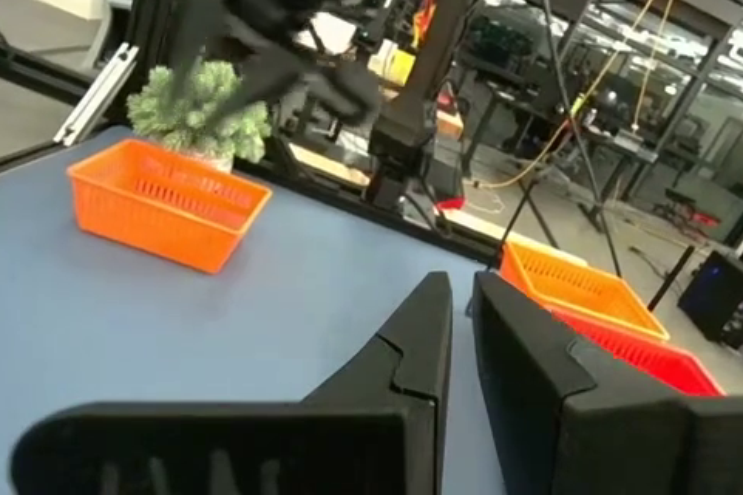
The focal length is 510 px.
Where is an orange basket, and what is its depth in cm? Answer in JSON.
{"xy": [573, 288], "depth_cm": 56.4}
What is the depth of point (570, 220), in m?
4.07
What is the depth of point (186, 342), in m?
0.37
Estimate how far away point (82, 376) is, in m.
0.31
